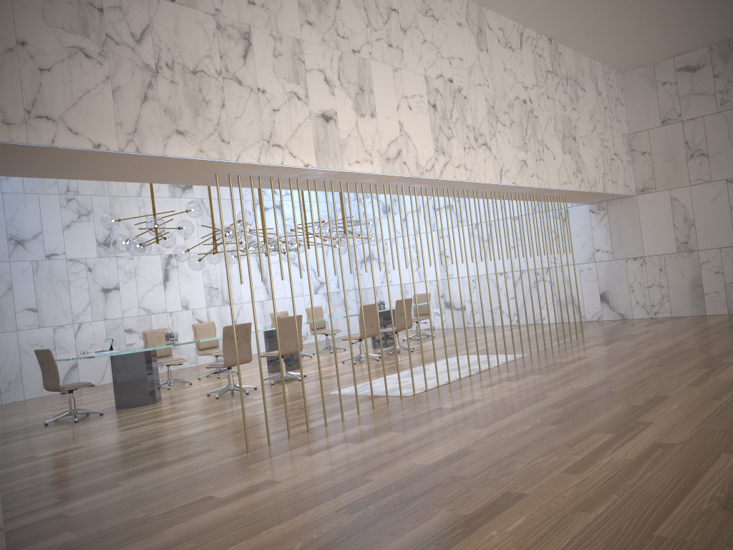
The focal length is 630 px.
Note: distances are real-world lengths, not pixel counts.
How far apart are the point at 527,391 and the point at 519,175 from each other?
142 inches

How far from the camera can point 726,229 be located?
11.8m

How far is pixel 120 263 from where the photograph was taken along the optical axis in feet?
42.5

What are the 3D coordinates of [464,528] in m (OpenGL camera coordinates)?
(0.52, -1.33, -3.33)

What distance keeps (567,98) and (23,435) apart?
952cm

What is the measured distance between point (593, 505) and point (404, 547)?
1.07 meters

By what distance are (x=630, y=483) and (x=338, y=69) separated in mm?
4691

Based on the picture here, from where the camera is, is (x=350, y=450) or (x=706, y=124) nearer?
(x=350, y=450)

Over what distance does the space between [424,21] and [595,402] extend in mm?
4856

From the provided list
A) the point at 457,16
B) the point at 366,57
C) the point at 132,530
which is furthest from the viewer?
the point at 457,16

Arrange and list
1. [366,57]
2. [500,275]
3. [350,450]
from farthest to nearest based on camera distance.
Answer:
[500,275] > [366,57] > [350,450]

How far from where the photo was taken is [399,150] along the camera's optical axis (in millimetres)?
7101

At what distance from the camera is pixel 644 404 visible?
5.60m

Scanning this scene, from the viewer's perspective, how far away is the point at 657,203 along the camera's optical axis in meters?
12.6

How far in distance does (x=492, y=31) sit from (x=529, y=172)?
6.80 ft

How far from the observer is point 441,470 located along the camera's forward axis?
172 inches

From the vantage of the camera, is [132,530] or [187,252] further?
[187,252]

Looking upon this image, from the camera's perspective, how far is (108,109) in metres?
4.58

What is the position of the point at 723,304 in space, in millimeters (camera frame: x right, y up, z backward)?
(6705, -558, -11928)

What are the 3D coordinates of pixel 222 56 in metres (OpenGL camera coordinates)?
(-1.22, 1.85, -5.39)

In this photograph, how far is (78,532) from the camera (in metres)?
3.98

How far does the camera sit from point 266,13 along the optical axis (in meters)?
5.81

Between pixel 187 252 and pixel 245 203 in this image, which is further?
pixel 245 203
